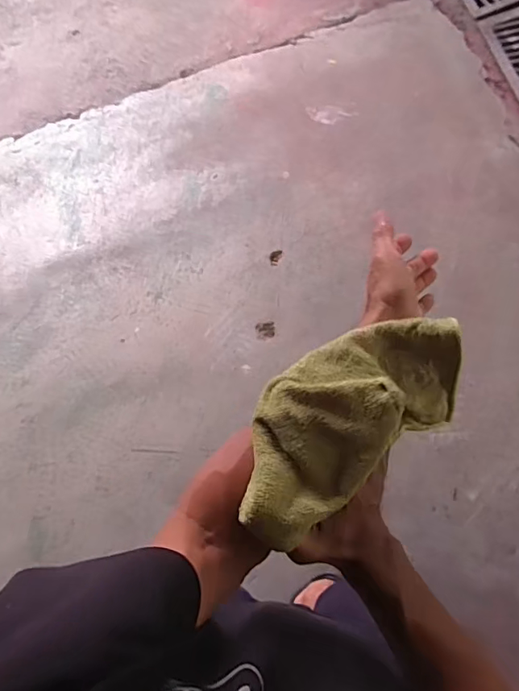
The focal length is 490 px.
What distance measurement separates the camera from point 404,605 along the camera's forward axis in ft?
1.29

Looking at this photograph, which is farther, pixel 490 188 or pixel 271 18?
pixel 271 18

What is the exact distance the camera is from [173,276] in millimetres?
1770

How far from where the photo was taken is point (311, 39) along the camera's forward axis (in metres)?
2.29

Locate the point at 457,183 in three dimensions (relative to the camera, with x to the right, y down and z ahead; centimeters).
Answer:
(74.4, -61.1, 183.4)

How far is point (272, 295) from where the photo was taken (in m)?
1.71

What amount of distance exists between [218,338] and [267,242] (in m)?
0.42

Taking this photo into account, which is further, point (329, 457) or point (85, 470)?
point (85, 470)

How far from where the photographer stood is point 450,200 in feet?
5.92

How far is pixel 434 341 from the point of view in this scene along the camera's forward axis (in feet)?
1.33

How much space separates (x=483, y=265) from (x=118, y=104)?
5.577 feet

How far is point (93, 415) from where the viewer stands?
1583 millimetres

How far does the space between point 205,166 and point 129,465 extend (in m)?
1.21

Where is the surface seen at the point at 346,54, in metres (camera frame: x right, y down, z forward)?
(0.396, -1.319, 2.206)

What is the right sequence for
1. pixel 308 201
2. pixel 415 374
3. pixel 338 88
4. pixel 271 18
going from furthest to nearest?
1. pixel 271 18
2. pixel 338 88
3. pixel 308 201
4. pixel 415 374

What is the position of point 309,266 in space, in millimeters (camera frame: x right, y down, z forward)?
(180, -284, 1741)

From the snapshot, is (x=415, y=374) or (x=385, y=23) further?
(x=385, y=23)

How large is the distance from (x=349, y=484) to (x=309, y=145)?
73.48 inches

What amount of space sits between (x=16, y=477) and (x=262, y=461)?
4.684 ft

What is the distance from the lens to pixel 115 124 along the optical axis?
83.15 inches

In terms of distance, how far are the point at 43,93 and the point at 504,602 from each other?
2.64 m

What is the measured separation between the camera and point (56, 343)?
66.57 inches

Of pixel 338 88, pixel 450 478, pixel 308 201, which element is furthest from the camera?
pixel 338 88
